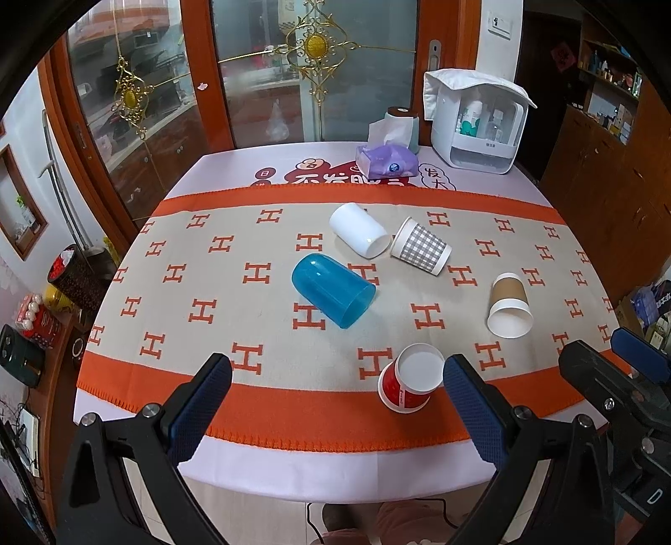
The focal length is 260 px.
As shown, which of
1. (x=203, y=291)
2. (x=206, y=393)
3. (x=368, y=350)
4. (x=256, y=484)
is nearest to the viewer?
(x=206, y=393)

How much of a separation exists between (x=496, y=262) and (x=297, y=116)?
703 mm

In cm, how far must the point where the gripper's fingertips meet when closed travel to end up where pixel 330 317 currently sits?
19.5

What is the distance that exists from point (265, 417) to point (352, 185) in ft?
1.604

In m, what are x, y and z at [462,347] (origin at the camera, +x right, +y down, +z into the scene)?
(0.178, 0.087, 0.321)

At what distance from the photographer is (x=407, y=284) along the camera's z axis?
388mm

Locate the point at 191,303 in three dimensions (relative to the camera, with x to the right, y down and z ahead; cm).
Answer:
(-23.0, 3.0, 37.1)

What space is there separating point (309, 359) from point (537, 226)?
1.996 feet

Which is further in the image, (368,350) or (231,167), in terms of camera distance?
(231,167)

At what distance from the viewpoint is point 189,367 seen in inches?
12.10

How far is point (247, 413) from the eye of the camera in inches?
10.82

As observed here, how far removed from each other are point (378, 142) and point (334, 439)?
58.2 cm

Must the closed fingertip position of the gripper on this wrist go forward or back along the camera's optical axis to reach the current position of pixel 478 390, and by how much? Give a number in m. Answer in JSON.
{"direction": "back", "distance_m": 0.054}

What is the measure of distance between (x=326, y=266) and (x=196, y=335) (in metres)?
0.218

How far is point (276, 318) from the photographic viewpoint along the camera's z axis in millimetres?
356

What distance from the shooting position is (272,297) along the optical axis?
378 mm

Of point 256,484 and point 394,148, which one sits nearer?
point 256,484

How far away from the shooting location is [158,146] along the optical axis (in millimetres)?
1004

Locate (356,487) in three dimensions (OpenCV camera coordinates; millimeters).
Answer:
(25, 226, 222)

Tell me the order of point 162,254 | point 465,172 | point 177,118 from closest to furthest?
point 162,254
point 465,172
point 177,118

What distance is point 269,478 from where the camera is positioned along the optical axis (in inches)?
8.91

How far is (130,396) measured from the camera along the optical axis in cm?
27.0

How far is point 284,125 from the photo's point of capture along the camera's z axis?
2.332ft

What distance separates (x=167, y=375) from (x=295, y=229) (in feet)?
1.094

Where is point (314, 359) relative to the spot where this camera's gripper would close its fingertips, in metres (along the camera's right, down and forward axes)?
(-0.025, 0.061, 0.189)

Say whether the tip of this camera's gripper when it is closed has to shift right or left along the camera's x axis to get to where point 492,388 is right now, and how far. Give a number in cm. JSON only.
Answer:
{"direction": "right", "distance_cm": 5.7}

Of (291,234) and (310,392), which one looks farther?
(291,234)
